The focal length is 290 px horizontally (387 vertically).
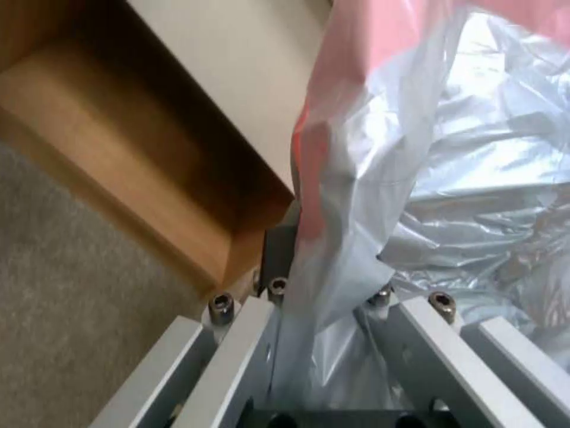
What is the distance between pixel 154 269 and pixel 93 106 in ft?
0.700

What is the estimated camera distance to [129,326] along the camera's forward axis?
0.446 m

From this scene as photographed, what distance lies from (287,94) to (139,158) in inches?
11.57

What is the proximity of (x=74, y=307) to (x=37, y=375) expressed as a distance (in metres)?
0.073

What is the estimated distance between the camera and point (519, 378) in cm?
6.8

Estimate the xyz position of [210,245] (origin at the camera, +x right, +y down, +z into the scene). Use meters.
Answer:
(-0.133, 0.043, 0.520)

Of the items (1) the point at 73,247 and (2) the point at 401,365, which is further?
(1) the point at 73,247

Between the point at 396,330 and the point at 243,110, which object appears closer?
the point at 396,330

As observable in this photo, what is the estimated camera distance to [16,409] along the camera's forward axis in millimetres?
333

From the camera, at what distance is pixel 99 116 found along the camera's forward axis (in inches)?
17.33

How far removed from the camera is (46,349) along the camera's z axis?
1.211ft

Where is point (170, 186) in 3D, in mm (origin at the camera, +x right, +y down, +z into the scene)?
(-196, -34, 499)

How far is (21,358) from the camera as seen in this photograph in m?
0.350

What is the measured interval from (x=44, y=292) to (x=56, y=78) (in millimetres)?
225

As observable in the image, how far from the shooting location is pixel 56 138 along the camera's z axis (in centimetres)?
38.2

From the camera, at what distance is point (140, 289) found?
0.474m

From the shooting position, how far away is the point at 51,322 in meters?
0.382

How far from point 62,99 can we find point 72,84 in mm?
31

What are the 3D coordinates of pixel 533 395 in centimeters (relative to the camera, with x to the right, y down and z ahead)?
(5.7, 3.1, 6.5)

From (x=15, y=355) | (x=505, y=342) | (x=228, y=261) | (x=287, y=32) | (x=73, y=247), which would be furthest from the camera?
(x=228, y=261)

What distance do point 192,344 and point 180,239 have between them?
0.427 metres

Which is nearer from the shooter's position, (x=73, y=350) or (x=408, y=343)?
(x=408, y=343)

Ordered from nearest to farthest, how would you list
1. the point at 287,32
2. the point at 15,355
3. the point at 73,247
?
the point at 287,32 → the point at 15,355 → the point at 73,247
